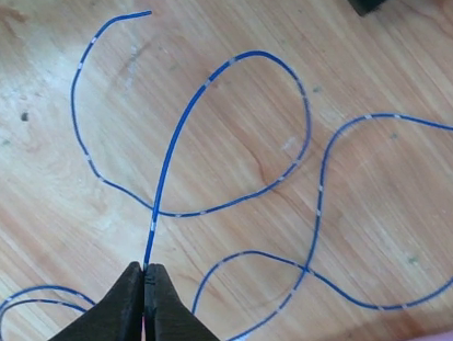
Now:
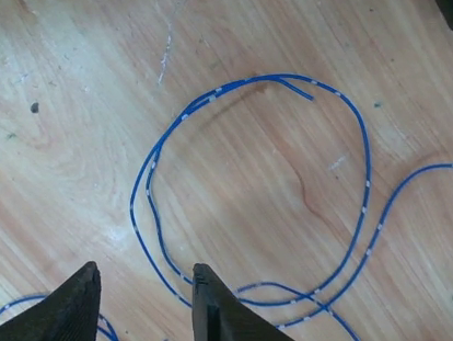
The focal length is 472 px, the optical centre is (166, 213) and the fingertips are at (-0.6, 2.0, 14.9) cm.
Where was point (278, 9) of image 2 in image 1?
[222, 17]
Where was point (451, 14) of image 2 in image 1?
[356, 3]
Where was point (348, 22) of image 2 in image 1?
[282, 22]
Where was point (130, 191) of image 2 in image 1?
[110, 183]
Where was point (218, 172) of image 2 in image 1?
[185, 160]
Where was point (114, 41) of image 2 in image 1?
[87, 55]
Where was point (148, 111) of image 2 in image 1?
[120, 111]
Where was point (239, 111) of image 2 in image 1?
[198, 105]
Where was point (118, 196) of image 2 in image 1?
[100, 189]
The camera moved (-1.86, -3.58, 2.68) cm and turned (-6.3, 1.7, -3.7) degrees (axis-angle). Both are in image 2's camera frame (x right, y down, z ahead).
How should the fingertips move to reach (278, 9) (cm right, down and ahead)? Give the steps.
In image 1: (222, 17)
Lens distortion: small
Without the rotation = (222, 17) rotated by (6.3, -1.7, 3.7) degrees = (225, -42)
Disparity in x = 225 - 278 = -53 px
Pixels from centre = 225 - 166 = 59 px
Depth = (focal length · move right - pixels from centre · move ahead) / disparity = (472 · (-1.86) - 59 · 2.68) / (-53) = (-877.92 - 158.12) / (-53) = -1036.04 / (-53) = 19.5 cm
Right of the camera = (x - centre x) · depth / focal length = (278 - 166) · 19.5 / 472 = 4.6 cm
Down from the camera = (y - centre y) · depth / focal length = (9 - 213) · 19.5 / 472 = -8.4 cm
From the fingertips = (right, down, depth) - fingertips = (4.6, -8.4, 19.5) - (-0.6, 2.0, 14.9) = (5.2, -10.4, 4.6) cm
Would closing now pinch that exact spot? no
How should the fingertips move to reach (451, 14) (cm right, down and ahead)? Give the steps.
In image 1: (356, 3)
Lens distortion: small
Without the rotation = (356, 3) rotated by (6.3, -1.7, 3.7) degrees = (365, -46)
Disparity in x = 365 - 451 = -86 px
Pixels from centre = 365 - 166 = 199 px
Depth = (focal length · move right - pixels from centre · move ahead) / disparity = (472 · (-1.86) - 199 · 2.68) / (-86) = (-877.92 - 533.32) / (-86) = -1411.24 / (-86) = 16.4 cm
Right of the camera = (x - centre x) · depth / focal length = (451 - 166) · 16.4 / 472 = 9.9 cm
Down from the camera = (y - centre y) · depth / focal length = (14 - 213) · 16.4 / 472 = -6.9 cm
From the fingertips = (right, down, depth) - fingertips = (9.9, -6.9, 16.4) - (-0.6, 2.0, 14.9) = (10.5, -8.9, 1.5) cm
Would closing now pinch that exact spot? no
